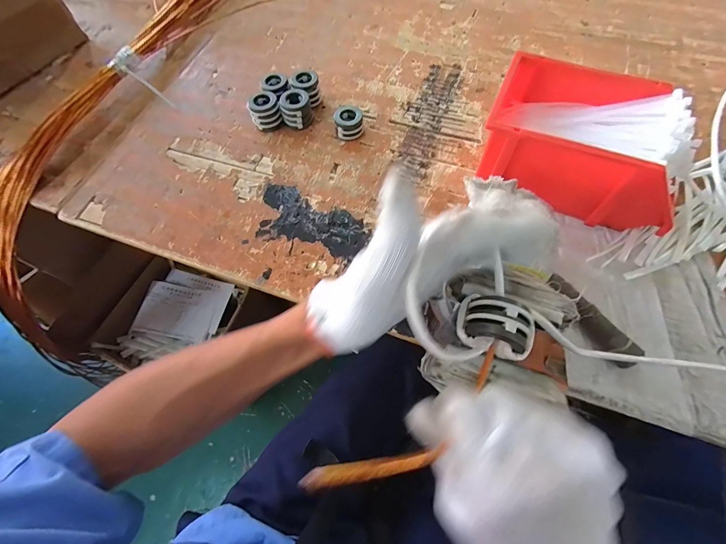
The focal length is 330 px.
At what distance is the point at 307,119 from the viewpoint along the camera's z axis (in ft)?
1.855

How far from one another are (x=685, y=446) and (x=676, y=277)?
51.6 centimetres

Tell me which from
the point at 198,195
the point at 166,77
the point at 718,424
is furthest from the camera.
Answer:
the point at 166,77

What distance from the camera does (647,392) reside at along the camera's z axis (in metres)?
0.369

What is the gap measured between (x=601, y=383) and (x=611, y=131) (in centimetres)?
30.9

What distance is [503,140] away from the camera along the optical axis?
403mm

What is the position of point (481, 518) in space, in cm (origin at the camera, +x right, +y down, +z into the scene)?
(6.3, 13.1, 17.7)

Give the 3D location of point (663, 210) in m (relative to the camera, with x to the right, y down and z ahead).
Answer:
(0.354, -0.072, 0.393)

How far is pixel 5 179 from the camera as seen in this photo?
0.533 meters

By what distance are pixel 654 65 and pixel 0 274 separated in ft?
4.076

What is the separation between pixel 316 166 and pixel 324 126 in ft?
0.293

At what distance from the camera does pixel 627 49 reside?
63.7 cm

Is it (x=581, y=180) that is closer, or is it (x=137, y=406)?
(x=137, y=406)

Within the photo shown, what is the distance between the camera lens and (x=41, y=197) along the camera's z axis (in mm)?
527

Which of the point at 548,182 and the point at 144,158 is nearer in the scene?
the point at 548,182

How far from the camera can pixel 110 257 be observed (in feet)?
2.710

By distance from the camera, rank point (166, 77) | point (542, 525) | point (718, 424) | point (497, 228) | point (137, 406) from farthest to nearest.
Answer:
point (166, 77) → point (718, 424) → point (137, 406) → point (497, 228) → point (542, 525)

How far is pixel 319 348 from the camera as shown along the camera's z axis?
0.825 ft

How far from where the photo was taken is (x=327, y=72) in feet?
2.065

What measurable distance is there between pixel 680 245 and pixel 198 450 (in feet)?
4.211

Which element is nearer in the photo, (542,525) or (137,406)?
(542,525)

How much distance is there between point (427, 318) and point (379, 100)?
40.4 cm

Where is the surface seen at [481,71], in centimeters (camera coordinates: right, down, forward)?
(21.8, -36.8, 61.5)
